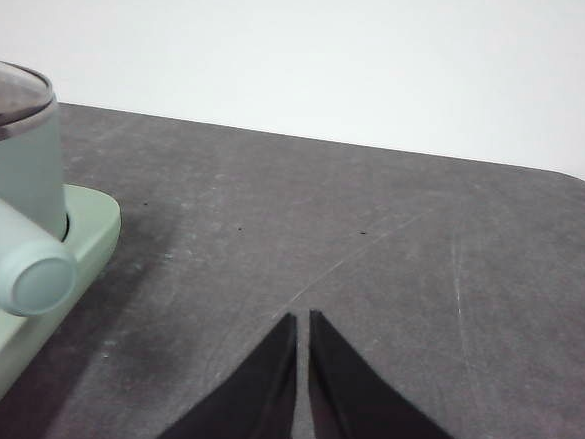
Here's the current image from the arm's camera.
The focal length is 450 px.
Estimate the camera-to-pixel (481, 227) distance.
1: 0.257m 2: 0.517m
2

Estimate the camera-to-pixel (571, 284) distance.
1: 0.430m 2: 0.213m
1

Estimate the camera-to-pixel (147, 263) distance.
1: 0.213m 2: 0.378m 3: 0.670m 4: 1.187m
2

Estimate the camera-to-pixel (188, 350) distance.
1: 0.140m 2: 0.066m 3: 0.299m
3

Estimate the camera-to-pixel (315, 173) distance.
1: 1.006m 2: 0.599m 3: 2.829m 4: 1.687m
2

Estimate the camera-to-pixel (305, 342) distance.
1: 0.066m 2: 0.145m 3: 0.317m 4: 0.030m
3

